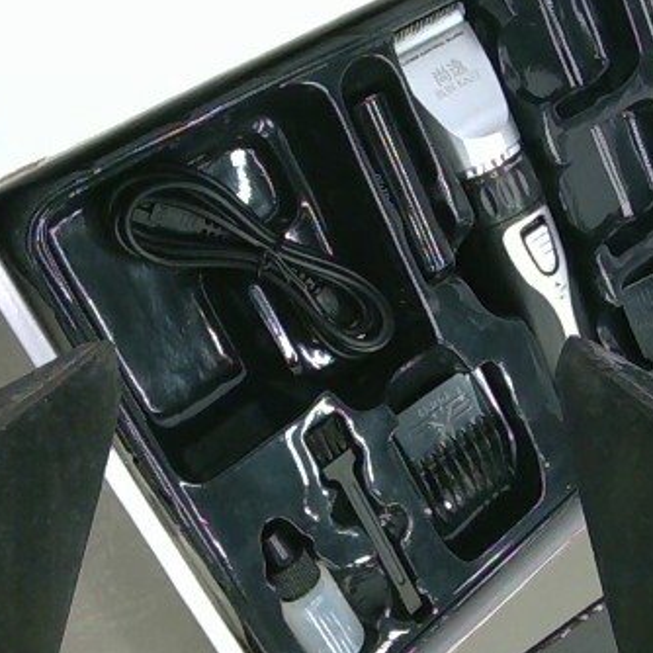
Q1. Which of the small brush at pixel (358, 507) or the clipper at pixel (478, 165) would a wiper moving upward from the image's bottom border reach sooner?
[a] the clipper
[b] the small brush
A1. b

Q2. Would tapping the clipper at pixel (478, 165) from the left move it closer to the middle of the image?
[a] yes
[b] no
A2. b

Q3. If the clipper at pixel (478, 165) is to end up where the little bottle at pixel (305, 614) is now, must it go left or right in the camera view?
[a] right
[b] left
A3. b

